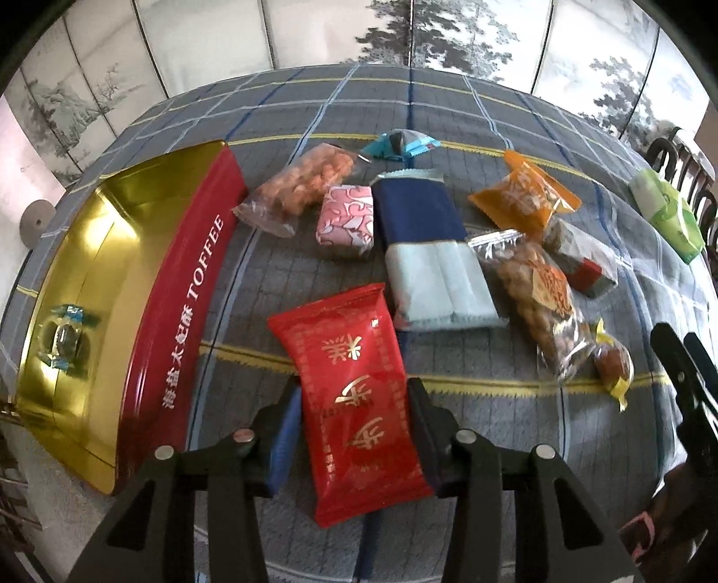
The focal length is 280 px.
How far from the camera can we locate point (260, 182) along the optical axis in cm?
20.4

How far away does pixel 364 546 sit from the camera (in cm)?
9.4

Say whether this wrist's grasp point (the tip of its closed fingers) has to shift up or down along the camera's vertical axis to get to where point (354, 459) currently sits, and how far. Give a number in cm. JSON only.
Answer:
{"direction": "down", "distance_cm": 2.4}

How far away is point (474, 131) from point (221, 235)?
0.279 meters

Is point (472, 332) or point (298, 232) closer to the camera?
point (472, 332)

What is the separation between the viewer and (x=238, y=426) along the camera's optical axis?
0.123 m

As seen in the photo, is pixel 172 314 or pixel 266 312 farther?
pixel 266 312

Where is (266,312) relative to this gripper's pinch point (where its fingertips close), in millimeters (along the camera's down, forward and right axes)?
(-33, 20, -50)

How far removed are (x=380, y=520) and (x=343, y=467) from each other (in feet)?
0.131

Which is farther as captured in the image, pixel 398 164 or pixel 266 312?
pixel 398 164

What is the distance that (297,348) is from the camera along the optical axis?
0.378 ft

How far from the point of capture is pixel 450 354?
13.6 cm

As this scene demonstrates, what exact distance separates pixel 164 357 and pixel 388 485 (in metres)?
0.117

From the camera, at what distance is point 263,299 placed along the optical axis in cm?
15.5

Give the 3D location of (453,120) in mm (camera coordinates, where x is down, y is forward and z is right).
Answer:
(-221, 250, 116)

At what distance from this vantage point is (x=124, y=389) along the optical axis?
0.268ft

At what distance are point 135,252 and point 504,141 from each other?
0.390 m

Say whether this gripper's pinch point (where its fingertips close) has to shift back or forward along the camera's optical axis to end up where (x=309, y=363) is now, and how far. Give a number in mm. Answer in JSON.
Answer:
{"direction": "back", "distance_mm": 19}

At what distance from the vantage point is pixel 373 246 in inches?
6.59

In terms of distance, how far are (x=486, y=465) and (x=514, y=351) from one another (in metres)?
0.095

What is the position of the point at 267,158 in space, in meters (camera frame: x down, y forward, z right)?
(-0.142, 0.221, -0.082)

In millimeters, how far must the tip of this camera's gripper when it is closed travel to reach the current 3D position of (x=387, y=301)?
48

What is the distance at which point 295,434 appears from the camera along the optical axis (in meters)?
0.094

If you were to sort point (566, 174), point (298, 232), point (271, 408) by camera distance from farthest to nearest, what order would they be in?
point (566, 174) → point (298, 232) → point (271, 408)

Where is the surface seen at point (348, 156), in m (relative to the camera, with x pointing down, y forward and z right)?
(-0.119, 0.189, -0.004)

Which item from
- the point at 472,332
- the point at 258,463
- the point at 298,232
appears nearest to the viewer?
the point at 258,463

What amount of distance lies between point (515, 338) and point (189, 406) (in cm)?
19.0
